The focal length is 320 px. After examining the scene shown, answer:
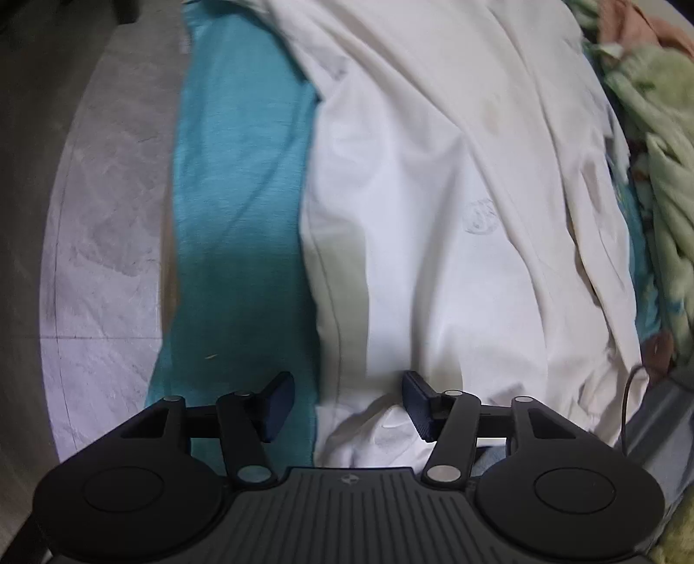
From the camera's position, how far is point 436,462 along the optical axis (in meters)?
0.063

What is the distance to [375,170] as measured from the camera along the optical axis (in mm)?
131

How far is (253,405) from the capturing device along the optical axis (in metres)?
0.096

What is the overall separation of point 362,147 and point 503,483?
5.21 inches

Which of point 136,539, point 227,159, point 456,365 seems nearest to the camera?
point 136,539

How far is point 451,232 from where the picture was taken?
13.7 centimetres

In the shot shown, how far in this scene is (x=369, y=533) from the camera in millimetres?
43

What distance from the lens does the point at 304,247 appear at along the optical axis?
0.127 metres

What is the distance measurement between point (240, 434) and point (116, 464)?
34mm

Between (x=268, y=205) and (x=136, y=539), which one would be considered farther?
(x=268, y=205)

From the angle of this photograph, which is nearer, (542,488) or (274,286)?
(542,488)

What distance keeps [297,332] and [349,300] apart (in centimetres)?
2.6

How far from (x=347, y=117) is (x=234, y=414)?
0.127 m

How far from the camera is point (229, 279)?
12.4 centimetres

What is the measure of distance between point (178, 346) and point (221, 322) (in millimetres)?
23

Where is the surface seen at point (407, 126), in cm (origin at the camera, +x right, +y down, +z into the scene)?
(2.7, -8.4, 13.6)

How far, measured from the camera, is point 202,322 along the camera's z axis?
0.124 m

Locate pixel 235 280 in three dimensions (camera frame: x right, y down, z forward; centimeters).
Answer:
(-4.6, -0.9, 12.5)

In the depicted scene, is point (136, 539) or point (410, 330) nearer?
point (136, 539)

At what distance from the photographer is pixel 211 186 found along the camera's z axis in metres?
0.120

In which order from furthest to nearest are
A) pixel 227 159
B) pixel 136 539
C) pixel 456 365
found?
pixel 456 365, pixel 227 159, pixel 136 539

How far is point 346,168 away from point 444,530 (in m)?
0.128

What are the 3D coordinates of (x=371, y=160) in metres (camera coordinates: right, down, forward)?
(0.009, -0.062, 0.131)
